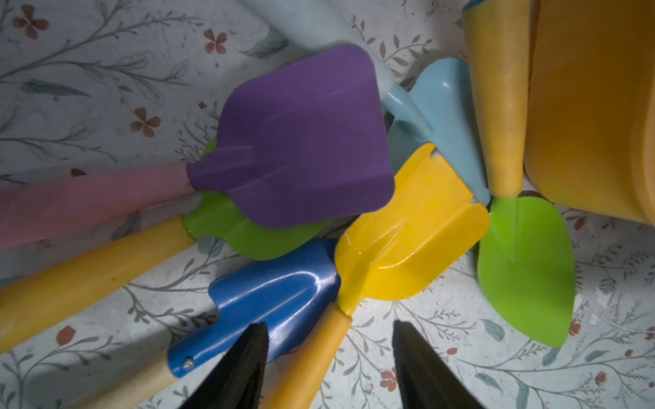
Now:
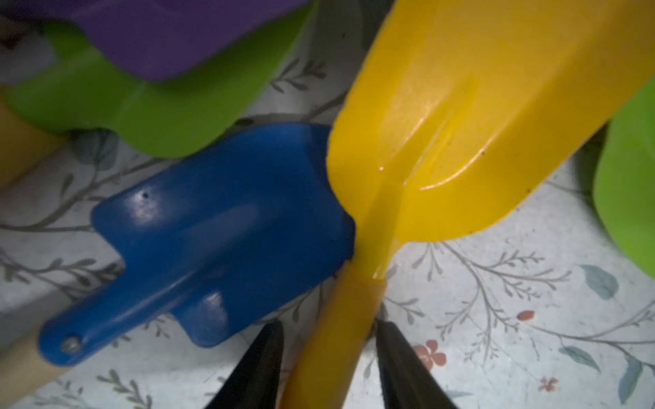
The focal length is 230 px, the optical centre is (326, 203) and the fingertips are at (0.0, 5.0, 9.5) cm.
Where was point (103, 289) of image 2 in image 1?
[204, 329]
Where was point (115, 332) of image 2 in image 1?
[210, 356]
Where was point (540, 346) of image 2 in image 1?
[463, 372]
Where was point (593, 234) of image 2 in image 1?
[485, 300]
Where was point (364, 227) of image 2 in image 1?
[345, 283]
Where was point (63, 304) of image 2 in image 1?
[167, 338]
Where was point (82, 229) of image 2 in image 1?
[191, 290]
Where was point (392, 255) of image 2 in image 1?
[358, 303]
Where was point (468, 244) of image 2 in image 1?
[415, 305]
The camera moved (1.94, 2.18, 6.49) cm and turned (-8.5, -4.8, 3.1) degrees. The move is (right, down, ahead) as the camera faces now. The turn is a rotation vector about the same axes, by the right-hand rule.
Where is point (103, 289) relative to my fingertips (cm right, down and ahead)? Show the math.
Match in image 1: (204, 329)
Lens distortion: small
Corrected for the turn = (204, 329) rotated by (8.5, 4.8, -3.1) degrees = (240, 289)
Parallax in x = 240 - 103 = 137 px
Pixels from centre = 240 - 326 = -86 px
Depth = (focal length · move right - pixels from centre · move ahead) / parallax = (230 · 1.94 - (-86) · 6.49) / 137 = (446.2 - (-558.14)) / 137 = 1004.34 / 137 = 7.3 cm
Right of the camera = (x - centre x) · depth / focal length = (103 - 326) · 7.3 / 230 = -7.1 cm
Down from the camera = (y - centre y) · depth / focal length = (289 - 203) · 7.3 / 230 = 2.7 cm
Offset = (right, down, depth) - fingertips = (-7.1, 2.7, 7.3) - (0.0, 5.0, 9.5) = (-7.1, -2.3, -2.2) cm
Between the fingers? no
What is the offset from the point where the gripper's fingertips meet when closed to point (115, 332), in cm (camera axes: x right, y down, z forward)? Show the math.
Match in image 1: (210, 356)
Lens distortion: small
Corrected for the turn = (210, 356) rotated by (8.5, 4.8, -3.1) degrees = (248, 311)
Parallax in x = 248 - 115 = 133 px
Pixels from centre = 248 - 326 = -78 px
Depth = (focal length · move right - pixels from centre · move ahead) / parallax = (230 · 1.94 - (-78) · 6.49) / 133 = (446.2 - (-506.22)) / 133 = 952.42 / 133 = 7.2 cm
Right of the camera ≈ -6.6 cm
Down from the camera ≈ 3.8 cm
Offset = (right, down, depth) - fingertips = (-6.6, 3.8, 7.2) - (0.0, 5.0, 9.5) = (-6.6, -1.2, -2.3) cm
Between the fingers? no
